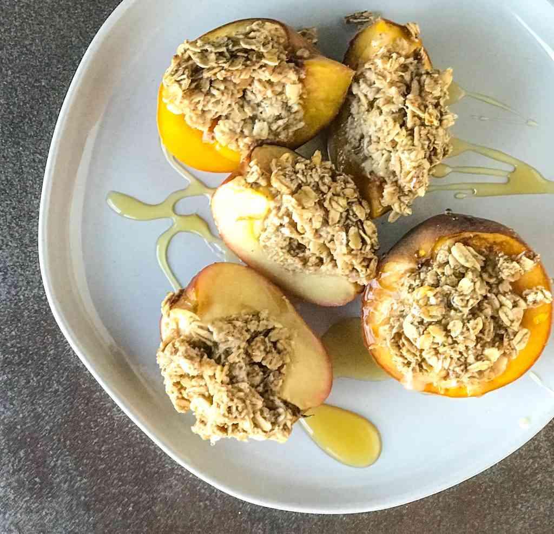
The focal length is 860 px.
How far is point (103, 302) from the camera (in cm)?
33.2
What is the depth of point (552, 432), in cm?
35.4
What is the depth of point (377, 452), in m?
0.34
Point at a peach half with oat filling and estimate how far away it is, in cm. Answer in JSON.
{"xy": [247, 93], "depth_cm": 29.2}
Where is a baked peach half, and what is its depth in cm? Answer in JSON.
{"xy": [391, 117], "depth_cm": 29.2}
